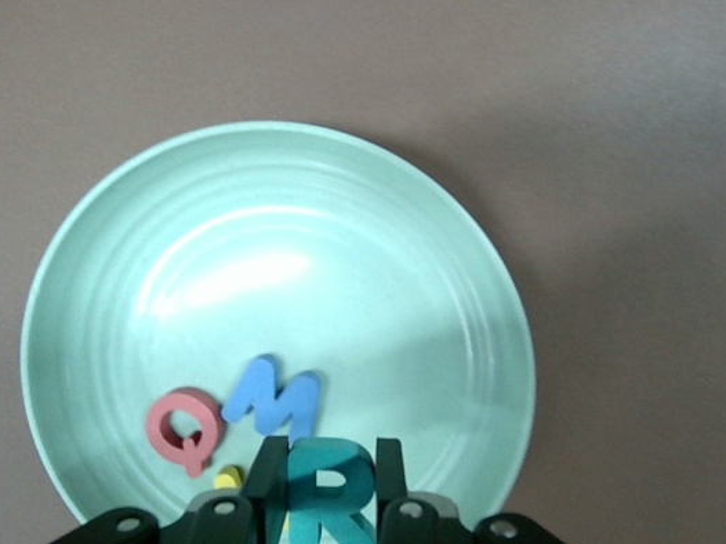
The spot at pixel (x=349, y=388) appears at a camera distance of 9in.
The spot at pixel (x=327, y=144) appears at a camera distance of 8in.
The spot at pixel (x=504, y=192) appears at a camera distance of 8in.
The spot at pixel (x=685, y=163) appears at a camera distance of 8in.
The spot at pixel (x=365, y=408) appears at a camera distance of 9in.
The spot at pixel (x=112, y=536) appears at a camera distance of 4in.
The distance of the spot at pixel (x=504, y=192) from the spot at pixel (x=685, y=163) is about 3in.
The camera depth at the spot at pixel (x=402, y=543) is 4in.
